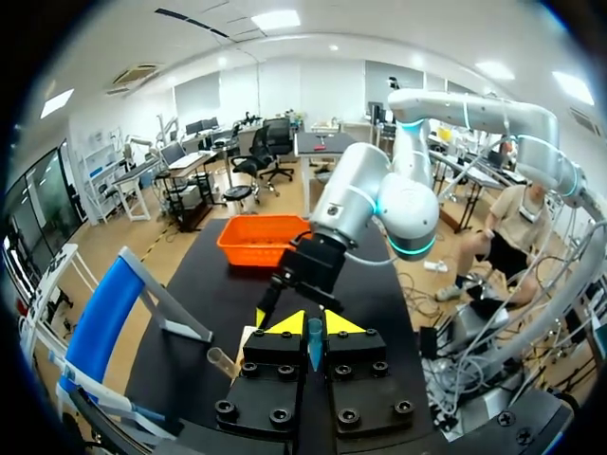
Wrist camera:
Who's farther from the camera here, the surface at (253, 191) or the surface at (281, 134)?
A: the surface at (281, 134)
B: the surface at (253, 191)
A

Calculate the distance from the surface at (270, 254) to the surface at (452, 121).
A: 188 cm
B: 129 cm
C: 60 cm
D: 88 cm
C

Verify: the surface at (368, 258) has smaller depth from the camera than the surface at (221, 381).
A: No
B: Yes
A

Quick one: depth of the surface at (270, 254)?
A: 36 cm
B: 53 cm
B

Could you check if the surface at (387, 148) is closer to the camera than 800 cm?
A: Yes
B: No
A

How far is the surface at (253, 191) to the surface at (281, 134)?
A: 118 cm
B: 306 cm
C: 190 cm
A

